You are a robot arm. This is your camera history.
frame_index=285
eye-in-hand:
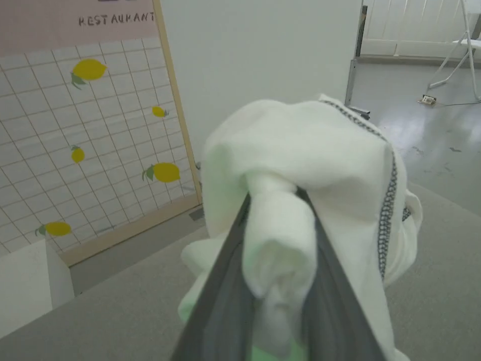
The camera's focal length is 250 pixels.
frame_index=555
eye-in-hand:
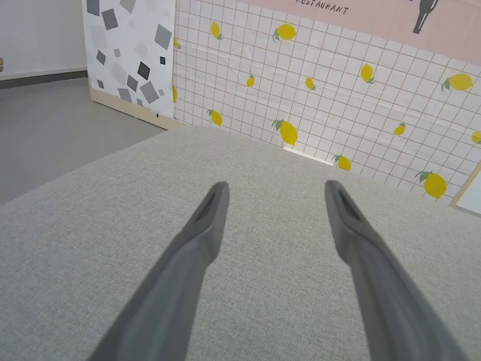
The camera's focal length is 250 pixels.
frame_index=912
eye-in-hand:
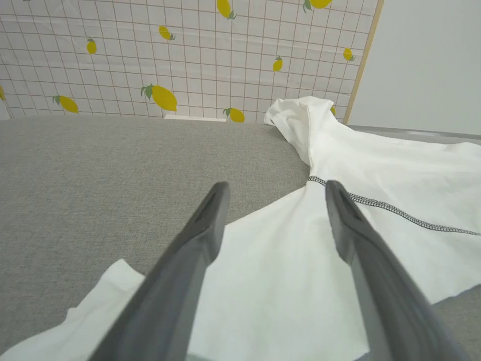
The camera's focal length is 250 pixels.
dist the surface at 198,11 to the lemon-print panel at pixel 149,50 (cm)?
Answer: 19.8
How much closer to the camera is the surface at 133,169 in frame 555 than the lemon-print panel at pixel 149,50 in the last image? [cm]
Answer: 41.9
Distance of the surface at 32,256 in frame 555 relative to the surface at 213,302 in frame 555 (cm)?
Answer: 17.7
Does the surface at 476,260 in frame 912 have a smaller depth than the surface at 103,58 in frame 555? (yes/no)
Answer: Yes.
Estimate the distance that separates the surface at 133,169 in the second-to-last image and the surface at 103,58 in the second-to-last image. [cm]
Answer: 112.4
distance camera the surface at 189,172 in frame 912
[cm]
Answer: 28.3
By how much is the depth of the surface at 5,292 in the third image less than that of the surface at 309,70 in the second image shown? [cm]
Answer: 67.0
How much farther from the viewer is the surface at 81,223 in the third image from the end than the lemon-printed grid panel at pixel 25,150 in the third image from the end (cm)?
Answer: 16.4
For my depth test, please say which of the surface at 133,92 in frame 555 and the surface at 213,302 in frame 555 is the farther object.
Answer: surface at 133,92 in frame 555
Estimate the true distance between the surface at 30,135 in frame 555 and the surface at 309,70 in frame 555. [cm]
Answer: 112.9
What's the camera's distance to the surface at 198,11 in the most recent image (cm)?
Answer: 72.2
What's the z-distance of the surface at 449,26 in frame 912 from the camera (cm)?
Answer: 82.9
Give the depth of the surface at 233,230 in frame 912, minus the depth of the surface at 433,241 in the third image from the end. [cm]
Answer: -15.4
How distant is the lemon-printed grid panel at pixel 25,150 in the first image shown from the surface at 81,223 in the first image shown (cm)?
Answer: 26.0
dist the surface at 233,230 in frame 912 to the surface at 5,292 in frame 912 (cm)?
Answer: 16.3
